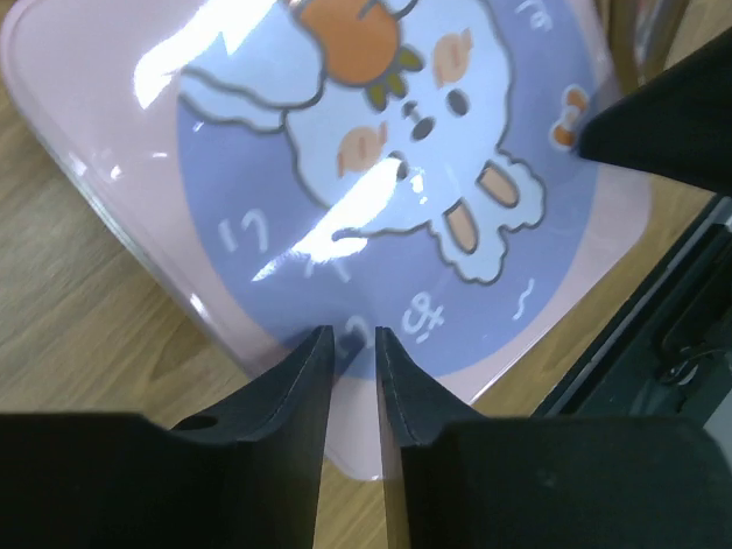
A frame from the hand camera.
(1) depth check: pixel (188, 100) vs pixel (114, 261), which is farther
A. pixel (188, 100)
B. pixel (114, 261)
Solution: B
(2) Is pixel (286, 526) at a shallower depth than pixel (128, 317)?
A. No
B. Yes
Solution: B
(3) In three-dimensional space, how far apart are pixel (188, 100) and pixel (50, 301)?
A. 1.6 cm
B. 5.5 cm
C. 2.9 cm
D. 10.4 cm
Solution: D
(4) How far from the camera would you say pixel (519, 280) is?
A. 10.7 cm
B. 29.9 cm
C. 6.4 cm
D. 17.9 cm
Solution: D
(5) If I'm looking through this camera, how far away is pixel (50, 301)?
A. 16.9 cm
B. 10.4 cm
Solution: A
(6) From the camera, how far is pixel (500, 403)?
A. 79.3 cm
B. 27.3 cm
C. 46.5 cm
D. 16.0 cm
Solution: B
